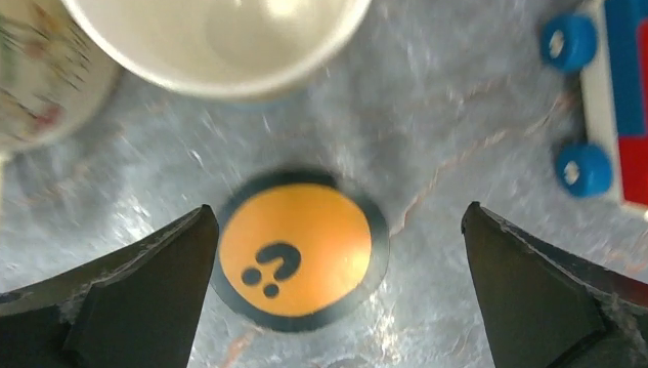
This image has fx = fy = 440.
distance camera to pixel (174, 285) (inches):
5
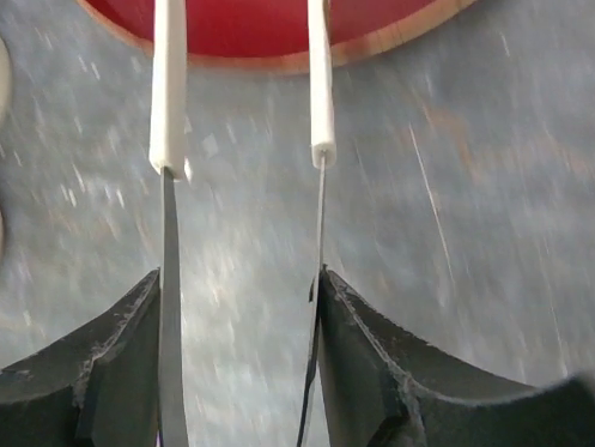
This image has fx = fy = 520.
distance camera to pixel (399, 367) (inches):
3
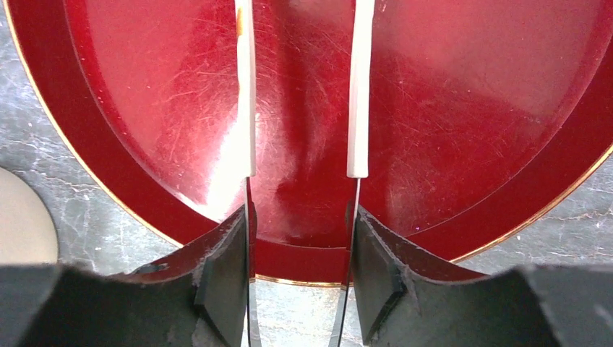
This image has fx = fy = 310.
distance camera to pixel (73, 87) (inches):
7
